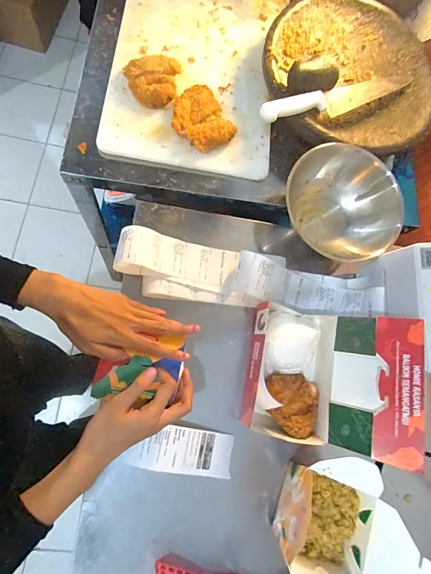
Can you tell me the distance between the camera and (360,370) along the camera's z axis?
17.69 inches

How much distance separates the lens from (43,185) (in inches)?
52.18

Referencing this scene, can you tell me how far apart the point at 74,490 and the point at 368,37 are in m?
0.879

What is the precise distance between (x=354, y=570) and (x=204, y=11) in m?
0.932

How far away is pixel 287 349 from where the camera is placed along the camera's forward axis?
1.558 feet

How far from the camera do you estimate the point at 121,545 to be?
0.433m

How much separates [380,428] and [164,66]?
62.9cm

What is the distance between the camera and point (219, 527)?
0.461 m

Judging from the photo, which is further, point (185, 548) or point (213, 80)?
point (213, 80)

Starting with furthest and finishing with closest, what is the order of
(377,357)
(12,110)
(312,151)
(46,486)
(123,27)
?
(12,110), (123,27), (312,151), (377,357), (46,486)

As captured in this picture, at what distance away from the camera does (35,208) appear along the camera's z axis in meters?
1.288

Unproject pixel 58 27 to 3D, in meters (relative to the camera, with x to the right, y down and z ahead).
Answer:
(-0.730, -1.214, 1.387)

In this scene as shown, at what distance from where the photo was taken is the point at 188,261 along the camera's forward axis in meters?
0.507

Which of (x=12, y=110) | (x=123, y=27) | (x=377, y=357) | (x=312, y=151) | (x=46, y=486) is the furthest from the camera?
(x=12, y=110)

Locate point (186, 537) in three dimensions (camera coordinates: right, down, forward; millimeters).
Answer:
(-40, 333, 453)

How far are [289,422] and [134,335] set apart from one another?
0.813 ft

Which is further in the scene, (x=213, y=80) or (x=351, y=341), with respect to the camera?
(x=213, y=80)

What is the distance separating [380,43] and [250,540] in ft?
2.915

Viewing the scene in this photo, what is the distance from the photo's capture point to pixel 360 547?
434mm

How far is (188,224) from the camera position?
533 millimetres

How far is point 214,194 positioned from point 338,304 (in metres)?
0.278

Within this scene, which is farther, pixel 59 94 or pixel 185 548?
pixel 59 94

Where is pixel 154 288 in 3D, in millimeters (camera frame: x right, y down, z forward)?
(-92, 2, 475)
